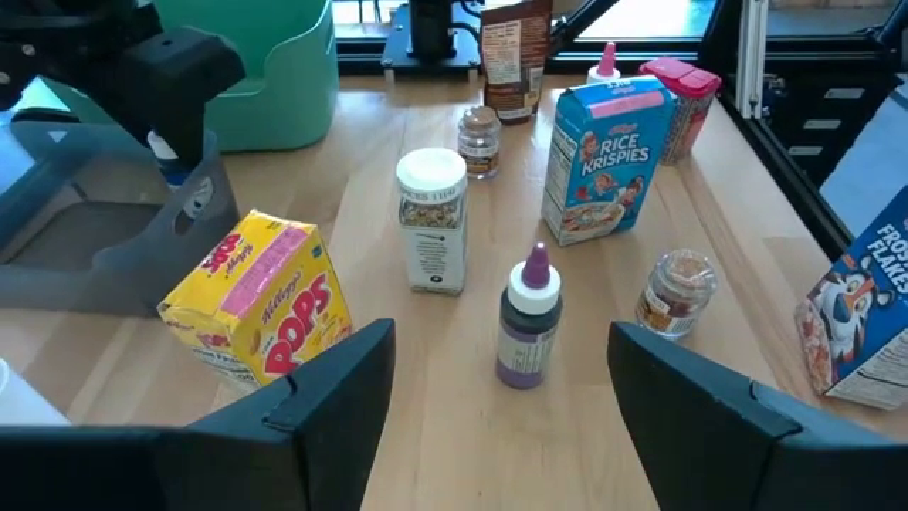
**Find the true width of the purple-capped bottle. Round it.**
about 0.03m

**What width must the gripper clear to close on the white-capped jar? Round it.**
about 0.04m

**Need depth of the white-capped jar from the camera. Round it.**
about 0.30m

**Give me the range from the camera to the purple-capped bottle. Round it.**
about 0.25m

